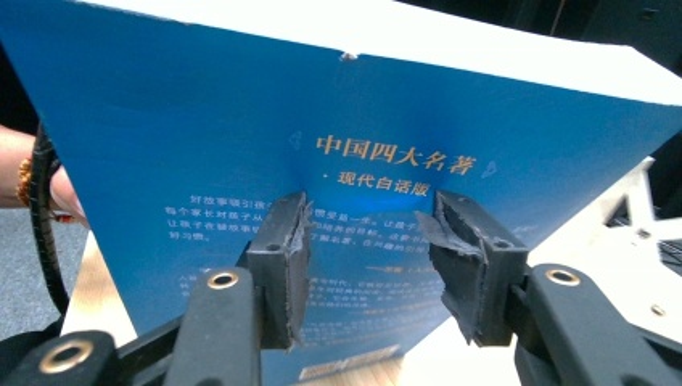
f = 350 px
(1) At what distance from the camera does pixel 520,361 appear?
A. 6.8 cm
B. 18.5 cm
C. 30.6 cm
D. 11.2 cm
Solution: A
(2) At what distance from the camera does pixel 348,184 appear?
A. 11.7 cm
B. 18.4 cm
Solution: A
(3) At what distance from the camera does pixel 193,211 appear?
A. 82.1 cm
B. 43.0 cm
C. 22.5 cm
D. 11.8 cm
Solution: D
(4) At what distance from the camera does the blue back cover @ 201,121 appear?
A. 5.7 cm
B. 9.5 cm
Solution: B
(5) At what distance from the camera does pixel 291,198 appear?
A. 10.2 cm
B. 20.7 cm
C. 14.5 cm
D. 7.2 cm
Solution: A
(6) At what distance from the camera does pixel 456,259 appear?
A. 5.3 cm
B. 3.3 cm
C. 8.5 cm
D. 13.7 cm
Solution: C
